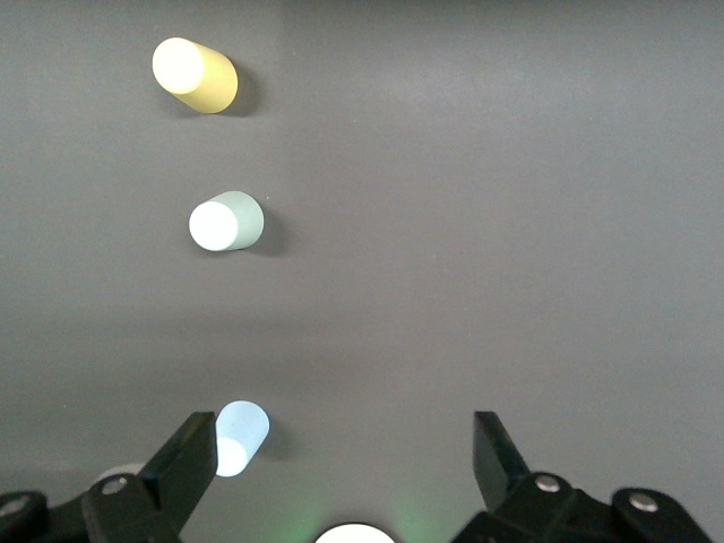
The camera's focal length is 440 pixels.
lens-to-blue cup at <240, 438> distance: 56.5 centimetres.
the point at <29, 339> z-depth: 61.7 centimetres.
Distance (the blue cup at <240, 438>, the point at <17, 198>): 43.4 centimetres.
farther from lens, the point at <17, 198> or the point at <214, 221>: The point at <17, 198>.
